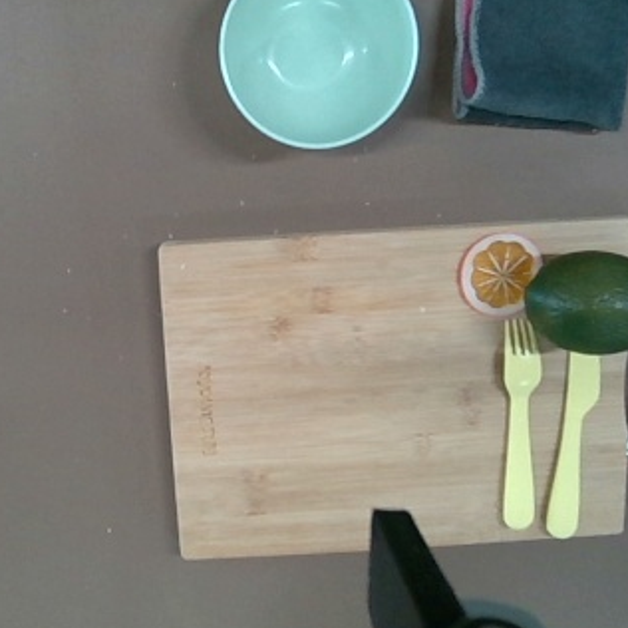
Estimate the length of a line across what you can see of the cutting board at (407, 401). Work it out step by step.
Real size ≈ 21.1 cm
Endpoints: (397, 231), (414, 515)
Apparent size = √((414 - 397)² + (515 - 231)²) = 285 px
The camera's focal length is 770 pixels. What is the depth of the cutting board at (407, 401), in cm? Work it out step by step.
Depth = focal length × real size / apparent size = 770 × 21.1 / 285 = 57.0 cm
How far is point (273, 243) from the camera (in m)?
0.524
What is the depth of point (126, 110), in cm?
52.3
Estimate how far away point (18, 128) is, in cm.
52.5
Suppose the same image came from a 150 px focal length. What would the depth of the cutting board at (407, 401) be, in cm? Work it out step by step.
Depth = focal length × real size / apparent size = 150 × 21.1 / 285 = 11.1 cm
